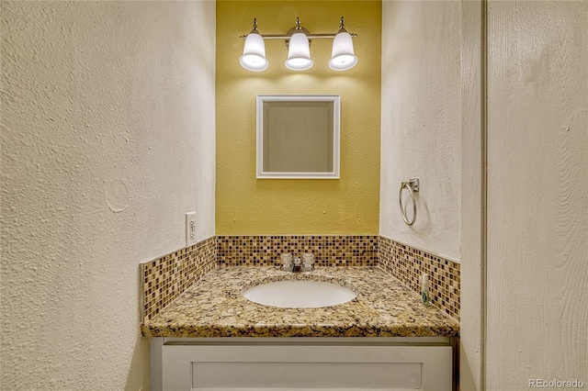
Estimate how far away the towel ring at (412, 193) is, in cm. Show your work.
Edges: (414, 178), (410, 226)
Real size ≈ 18.4 cm
Size in pixels = √((414 − 410)² + (226 − 178)²) = 48 px
Focal length ≈ 280 px
Depth = focal length × real size ÷ size in pixels = 280 × 18.4 ÷ 48 = 107.3 cm
